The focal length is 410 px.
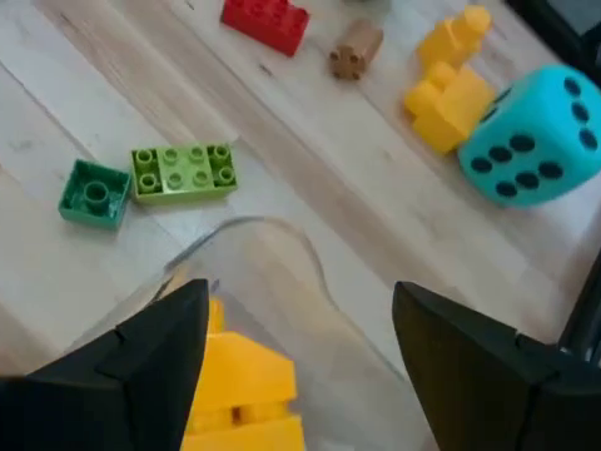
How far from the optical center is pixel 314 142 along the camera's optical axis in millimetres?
316

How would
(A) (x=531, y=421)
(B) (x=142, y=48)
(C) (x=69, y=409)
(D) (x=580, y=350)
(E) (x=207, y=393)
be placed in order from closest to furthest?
1. (C) (x=69, y=409)
2. (A) (x=531, y=421)
3. (E) (x=207, y=393)
4. (B) (x=142, y=48)
5. (D) (x=580, y=350)

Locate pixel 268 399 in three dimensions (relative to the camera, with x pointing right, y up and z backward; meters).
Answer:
(-0.017, -0.091, -0.212)

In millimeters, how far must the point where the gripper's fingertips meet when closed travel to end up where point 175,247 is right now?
163

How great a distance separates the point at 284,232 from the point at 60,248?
0.466ft

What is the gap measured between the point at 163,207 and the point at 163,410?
0.658 ft

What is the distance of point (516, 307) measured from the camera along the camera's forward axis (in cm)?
34.5

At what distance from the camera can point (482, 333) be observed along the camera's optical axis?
0.252ft

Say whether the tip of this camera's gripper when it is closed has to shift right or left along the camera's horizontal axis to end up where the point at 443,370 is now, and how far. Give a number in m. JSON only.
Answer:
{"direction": "right", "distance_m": 0.028}

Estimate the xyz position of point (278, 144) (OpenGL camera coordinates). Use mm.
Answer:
(-17, 60, -303)

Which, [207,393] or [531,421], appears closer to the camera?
[531,421]

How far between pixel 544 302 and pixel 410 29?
273 millimetres

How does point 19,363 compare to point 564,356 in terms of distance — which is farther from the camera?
point 19,363

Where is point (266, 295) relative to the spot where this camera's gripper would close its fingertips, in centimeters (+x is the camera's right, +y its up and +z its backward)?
(-2.4, -2.7, -15.7)

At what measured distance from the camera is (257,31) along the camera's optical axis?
0.311 metres

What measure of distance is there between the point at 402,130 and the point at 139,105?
21.4cm

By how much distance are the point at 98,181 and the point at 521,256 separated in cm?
33.9

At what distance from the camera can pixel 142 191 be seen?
0.236 m

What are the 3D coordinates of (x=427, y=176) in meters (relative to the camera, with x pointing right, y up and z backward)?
(0.105, 0.041, -0.350)

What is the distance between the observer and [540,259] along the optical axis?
372mm

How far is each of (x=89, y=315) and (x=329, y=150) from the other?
0.670 ft

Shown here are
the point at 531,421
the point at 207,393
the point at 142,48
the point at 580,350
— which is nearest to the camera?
the point at 531,421

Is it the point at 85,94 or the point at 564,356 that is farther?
the point at 85,94

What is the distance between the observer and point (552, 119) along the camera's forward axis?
29.8 cm

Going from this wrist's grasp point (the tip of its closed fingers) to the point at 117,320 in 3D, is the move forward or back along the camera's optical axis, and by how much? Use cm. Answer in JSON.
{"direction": "forward", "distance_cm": 11.7}

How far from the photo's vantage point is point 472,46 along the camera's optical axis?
35.7 centimetres

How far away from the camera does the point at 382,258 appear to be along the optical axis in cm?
30.9
